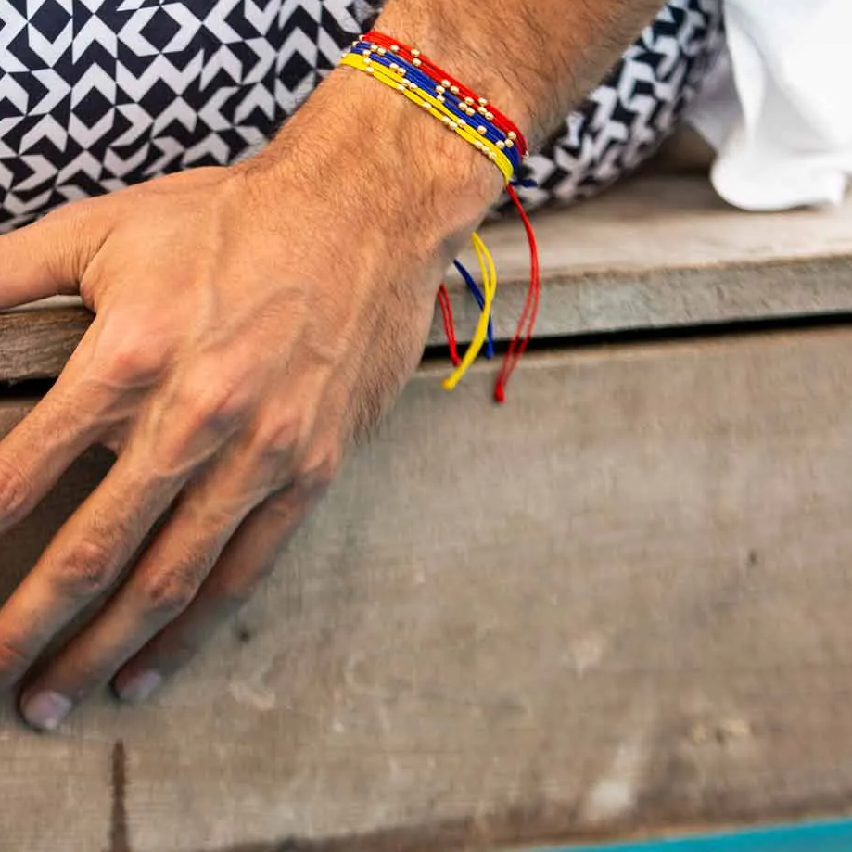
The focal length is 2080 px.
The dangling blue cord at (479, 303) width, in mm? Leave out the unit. 2
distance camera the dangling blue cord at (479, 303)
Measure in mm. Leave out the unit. 512
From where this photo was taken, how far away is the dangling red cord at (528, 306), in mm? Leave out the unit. 518
